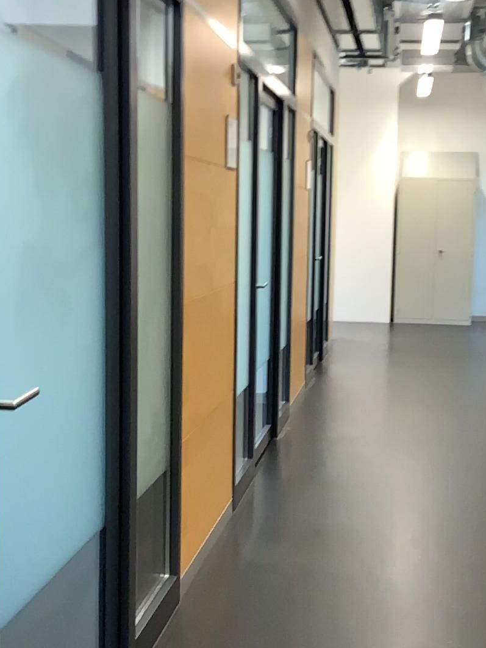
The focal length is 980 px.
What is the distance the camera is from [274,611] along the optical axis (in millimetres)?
3390

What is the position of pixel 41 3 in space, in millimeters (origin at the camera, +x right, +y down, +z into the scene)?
(-750, -1198, 3726)

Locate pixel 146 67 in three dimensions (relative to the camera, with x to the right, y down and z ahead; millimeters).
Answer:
(-328, -880, 3395)

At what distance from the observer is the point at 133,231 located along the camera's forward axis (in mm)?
2766

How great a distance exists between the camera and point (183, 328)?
3562mm

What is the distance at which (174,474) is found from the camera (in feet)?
11.6

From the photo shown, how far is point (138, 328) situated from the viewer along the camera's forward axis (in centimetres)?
289

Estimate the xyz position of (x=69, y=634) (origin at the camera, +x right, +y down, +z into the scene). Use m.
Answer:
(-0.52, 0.92, 2.92)

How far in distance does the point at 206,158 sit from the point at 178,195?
0.21 m

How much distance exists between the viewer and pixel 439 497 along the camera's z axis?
15.5ft

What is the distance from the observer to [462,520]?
4382 mm

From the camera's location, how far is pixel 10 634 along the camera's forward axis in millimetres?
2923

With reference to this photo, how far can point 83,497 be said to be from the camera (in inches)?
103
